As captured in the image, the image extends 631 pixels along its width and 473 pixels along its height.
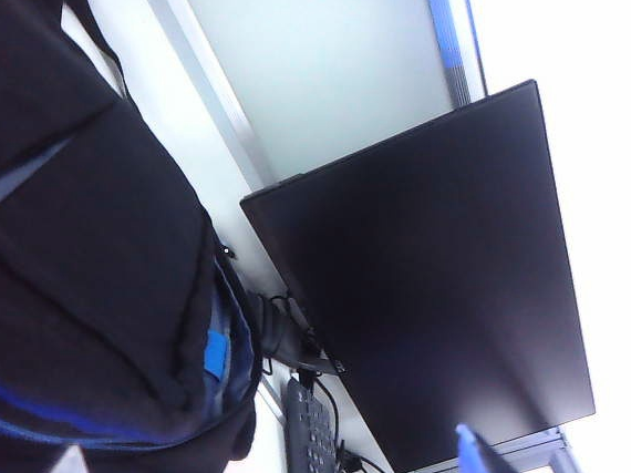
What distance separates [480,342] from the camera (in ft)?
2.126

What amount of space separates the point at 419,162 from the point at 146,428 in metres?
0.397

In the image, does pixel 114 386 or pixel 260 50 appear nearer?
pixel 114 386

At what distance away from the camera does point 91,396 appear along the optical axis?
0.167m

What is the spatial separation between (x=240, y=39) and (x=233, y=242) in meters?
0.248

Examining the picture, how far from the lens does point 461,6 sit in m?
0.522

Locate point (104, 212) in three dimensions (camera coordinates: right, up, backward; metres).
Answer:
(-0.118, 0.014, -0.284)

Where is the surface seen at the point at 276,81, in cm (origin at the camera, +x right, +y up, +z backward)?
(-4.4, 17.5, -57.1)

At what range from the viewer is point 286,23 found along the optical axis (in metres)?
0.541

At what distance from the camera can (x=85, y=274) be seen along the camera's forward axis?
9.86 inches

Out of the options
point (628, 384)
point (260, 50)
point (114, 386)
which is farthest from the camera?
point (628, 384)

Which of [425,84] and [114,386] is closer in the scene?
[114,386]

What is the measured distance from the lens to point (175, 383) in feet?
0.694

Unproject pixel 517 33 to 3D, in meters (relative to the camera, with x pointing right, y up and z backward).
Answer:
(0.218, 0.218, -0.549)

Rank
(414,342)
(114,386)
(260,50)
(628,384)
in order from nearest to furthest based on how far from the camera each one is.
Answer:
(114,386) → (260,50) → (414,342) → (628,384)

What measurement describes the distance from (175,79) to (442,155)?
0.970 ft

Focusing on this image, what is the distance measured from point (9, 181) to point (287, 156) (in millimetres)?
406

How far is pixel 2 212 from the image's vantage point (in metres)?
0.221

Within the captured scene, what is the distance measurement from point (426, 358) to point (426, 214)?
220 millimetres

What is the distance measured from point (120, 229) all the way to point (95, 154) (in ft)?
0.157

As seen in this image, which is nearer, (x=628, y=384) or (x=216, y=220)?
(x=216, y=220)

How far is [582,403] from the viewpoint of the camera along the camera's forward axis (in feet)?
2.349

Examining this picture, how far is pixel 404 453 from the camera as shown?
2.520 feet
